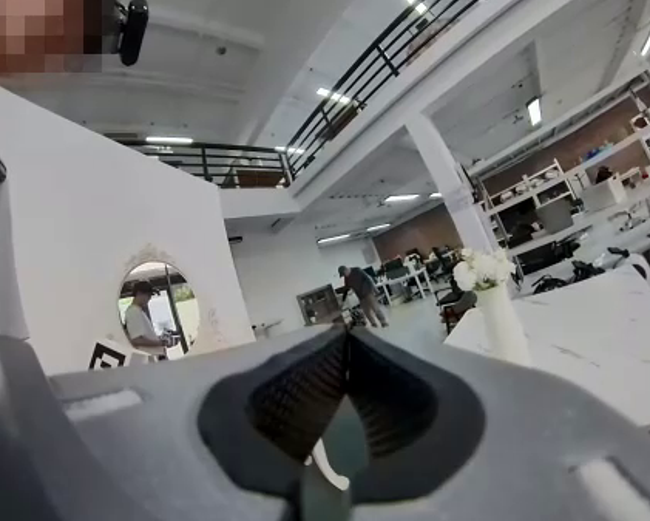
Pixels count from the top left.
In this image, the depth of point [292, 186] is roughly 3.78 metres.
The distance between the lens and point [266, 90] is 4.24 metres.
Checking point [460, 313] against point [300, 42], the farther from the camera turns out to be point [300, 42].
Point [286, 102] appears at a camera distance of 5.60 metres.
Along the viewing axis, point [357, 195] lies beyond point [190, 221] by 2.98 metres.
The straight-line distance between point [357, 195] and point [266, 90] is 3.14 metres.
